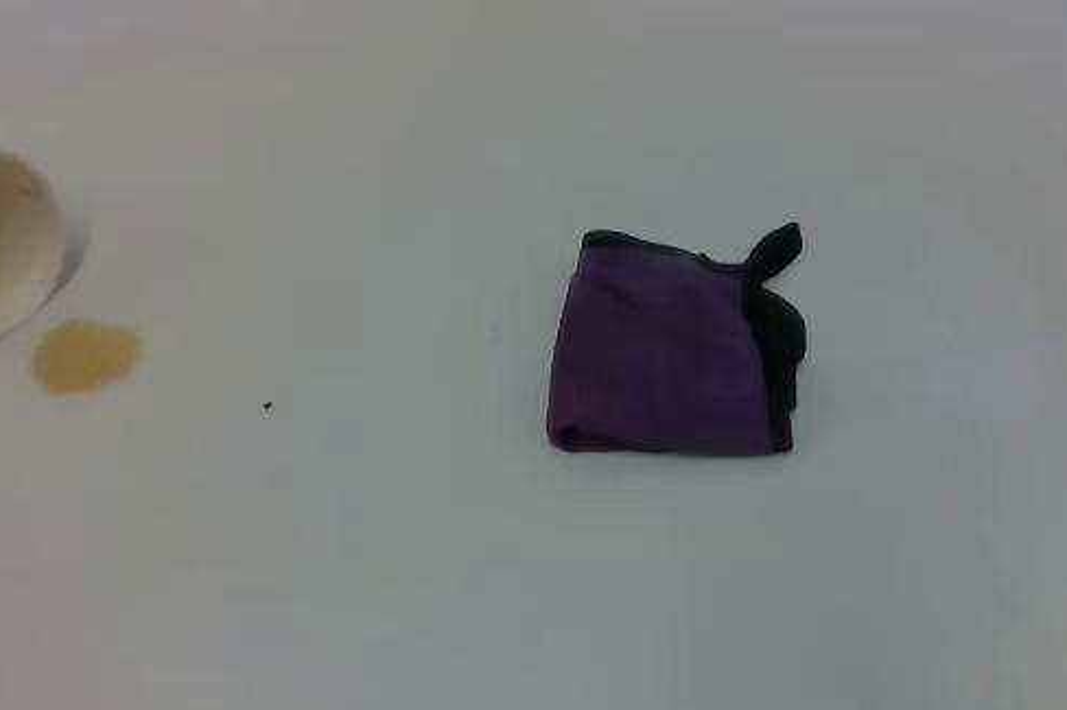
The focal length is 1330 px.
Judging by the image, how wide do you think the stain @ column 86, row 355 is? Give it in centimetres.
4.8
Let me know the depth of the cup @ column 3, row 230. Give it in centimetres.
64.0
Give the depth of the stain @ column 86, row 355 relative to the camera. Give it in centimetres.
61.9
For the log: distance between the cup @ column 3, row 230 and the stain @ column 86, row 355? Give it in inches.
3.2
